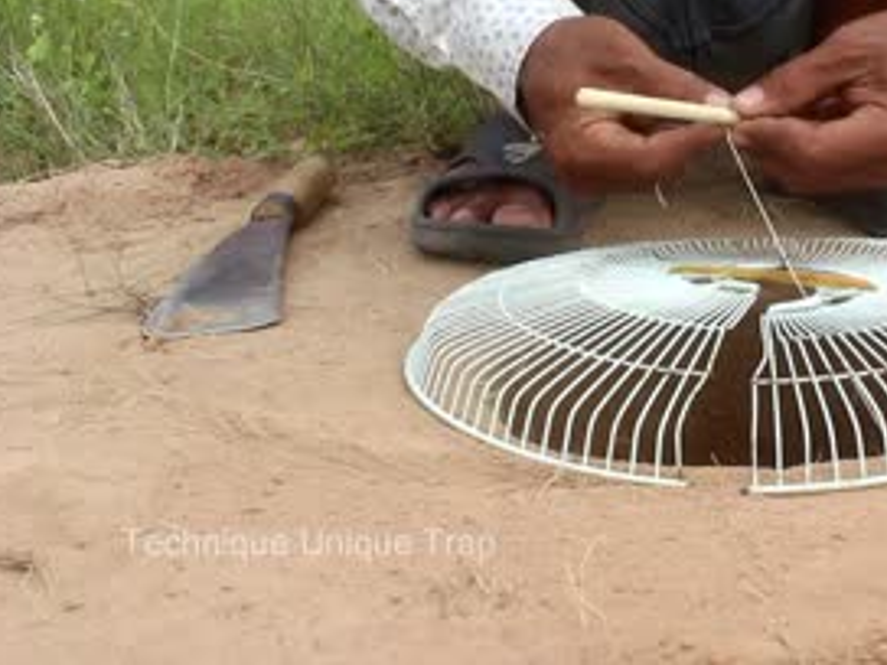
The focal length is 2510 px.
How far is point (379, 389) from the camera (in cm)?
134.6
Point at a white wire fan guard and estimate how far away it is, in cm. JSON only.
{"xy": [790, 350], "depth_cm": 131.5}
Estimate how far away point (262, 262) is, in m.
1.498
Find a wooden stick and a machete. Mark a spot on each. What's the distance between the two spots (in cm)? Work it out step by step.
Wooden stick: at (657, 109), depth ≈ 128.3 cm
Machete: at (246, 265), depth ≈ 149.3 cm
Difference across the image ≈ 26.6 cm
Depth difference = 149.3 - 128.3 = 21.0 cm
Distance = √(difference across the image² + depth difference²) = √(26.6² + 21.0²) = 33.9 cm
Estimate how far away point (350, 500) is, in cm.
121.9
